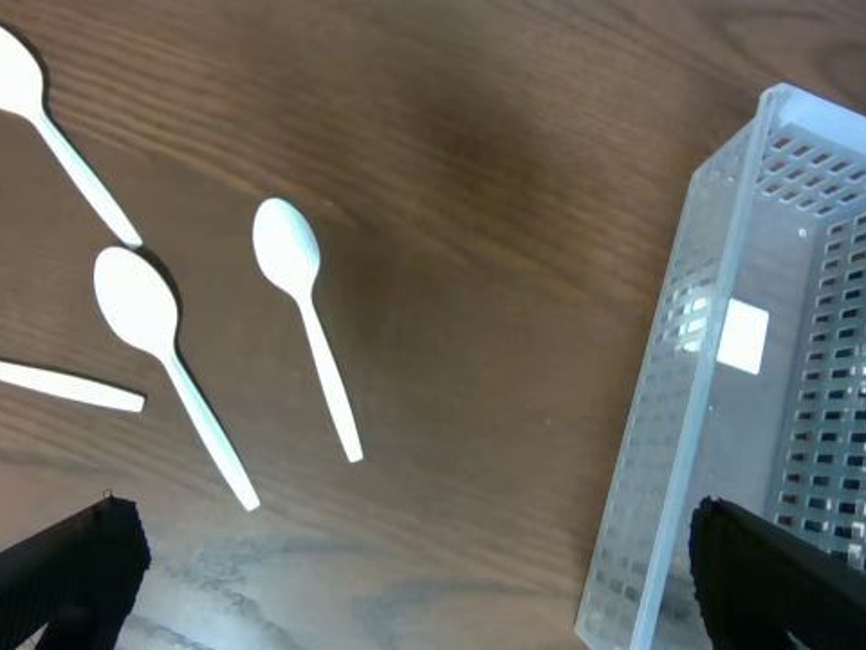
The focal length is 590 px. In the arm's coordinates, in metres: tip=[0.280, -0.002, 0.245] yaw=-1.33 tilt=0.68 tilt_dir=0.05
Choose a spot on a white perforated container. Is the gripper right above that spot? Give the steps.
White perforated container: at (780, 423)
Spot straight below the gripper: (340, 471)
Gap right in the picture ≈ 0.287 m
Gap up in the picture ≈ 0.032 m
Picture right, in the arm's axes = (cos(yaw), sin(yaw)) = (cos(-1.33), sin(-1.33)) = (0.238, -0.971)
Picture up, in the arm's axes = (-sin(yaw), cos(yaw)) = (0.971, 0.238)
Move = gap right × picture right + gap up × picture up = 0.287 × (0.238, -0.971) + 0.032 × (0.971, 0.238) = (0.099, -0.271) m
Goal = tip + move = (0.280, -0.002) + (0.099, -0.271) = (0.379, -0.273) m
Distance to move = √(0.099² + (-0.271)²) = 0.289 m
Lined up (within 0.02 m)? 0.289 ≥ 0.02, so no
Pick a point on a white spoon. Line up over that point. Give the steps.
White spoon: at (287, 251)
Spot straight below the gripper: (340, 471)
Gap right in the picture ≈ -0.037 m
Gap up in the picture ≈ 0.130 m
Picture right, in the arm's axes = (cos(yaw), sin(yaw)) = (cos(-1.33), sin(-1.33)) = (0.238, -0.971)
Picture up, in the arm's axes = (-sin(yaw), cos(yaw)) = (0.971, 0.238)
Move = gap right × picture right + gap up × picture up = -0.037 × (0.238, -0.971) + 0.130 × (0.971, 0.238) = (0.117, 0.067) m
Goal = tip + move = (0.280, -0.002) + (0.117, 0.067) = (0.397, 0.065) m
Distance to move = √(0.117² + 0.067²) = 0.135 m
Lined up already (within 0.02 m)? 0.135 ≥ 0.02, so no
